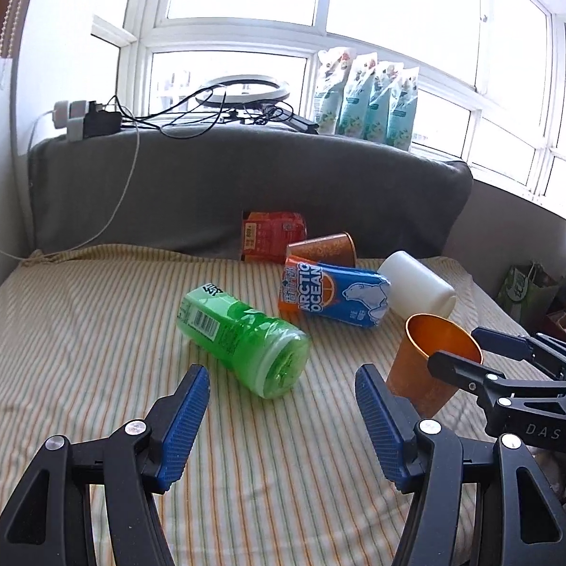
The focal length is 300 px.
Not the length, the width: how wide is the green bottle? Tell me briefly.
Maybe 2.1 in.

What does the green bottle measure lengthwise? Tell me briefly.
around 5.0 in

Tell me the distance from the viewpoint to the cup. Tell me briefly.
Estimated at 7.1 in.

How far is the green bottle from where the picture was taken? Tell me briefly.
Close to 9.2 in.

